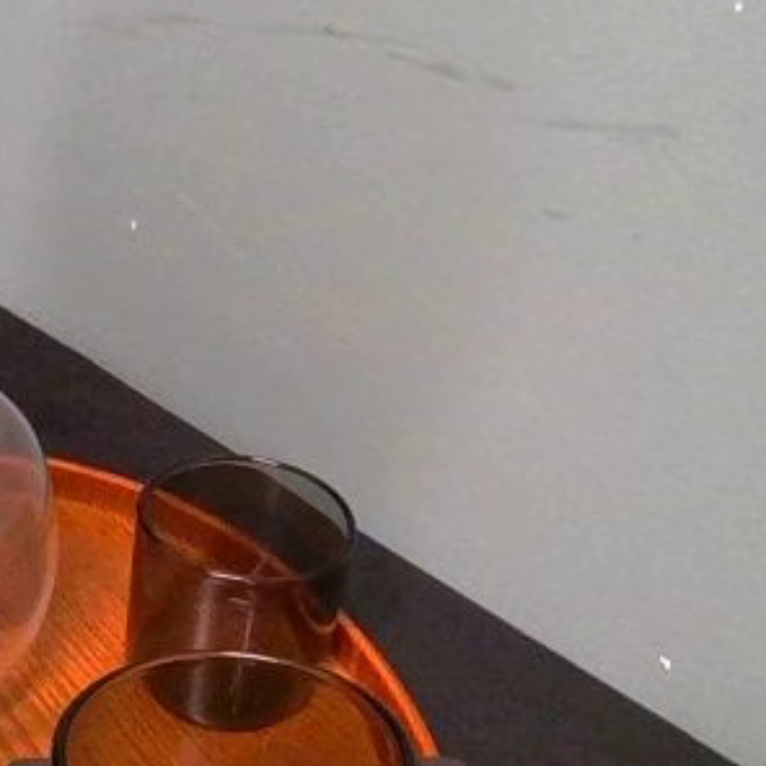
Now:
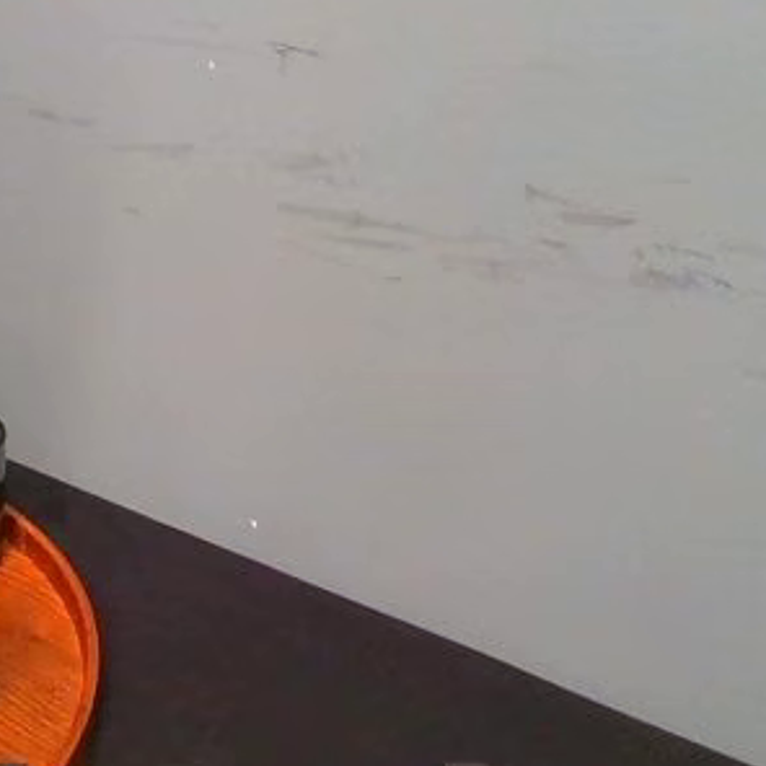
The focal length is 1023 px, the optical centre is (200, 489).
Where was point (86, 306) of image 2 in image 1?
[463, 335]
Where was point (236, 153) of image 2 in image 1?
[753, 147]
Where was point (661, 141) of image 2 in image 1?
out of view
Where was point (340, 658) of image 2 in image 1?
out of view
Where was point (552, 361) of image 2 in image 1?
out of view
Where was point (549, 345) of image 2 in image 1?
out of view
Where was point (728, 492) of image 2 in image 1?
out of view
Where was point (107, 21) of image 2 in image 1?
out of view
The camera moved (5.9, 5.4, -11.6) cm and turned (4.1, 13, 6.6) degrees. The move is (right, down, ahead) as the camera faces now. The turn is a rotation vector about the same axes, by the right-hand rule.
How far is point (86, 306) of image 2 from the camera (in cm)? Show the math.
Match in image 1: (463, 335)
Lens distortion: small
Corrected for the turn = (463, 335) rotated by (-4.1, -13, -6.6) degrees = (210, 398)
Parallax in x = 210 - 86 = 124 px
Pixels from centre = 210 - 200 = 10 px
Depth = (focal length * move right - pixels from centre * move ahead) / parallax = (1023 * 5.9 - 10 * (-11.6)) / 124 = (6035.7 - (-116)) / 124 = 6151.7 / 124 = 49.6 cm
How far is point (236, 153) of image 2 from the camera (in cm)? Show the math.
Match in image 1: (753, 147)
Lens distortion: small
Corrected for the turn = (753, 147) rotated by (-4.1, -13, -6.6) degrees = (441, 209)
Parallax in x = 441 - 236 = 205 px
Pixels from centre = 441 - 200 = 241 px
Depth = (focal length * move right - pixels from centre * move ahead) / parallax = (1023 * 5.9 - 241 * (-11.6)) / 205 = (6035.7 - (-2795.6)) / 205 = 8831.3 / 205 = 43.1 cm
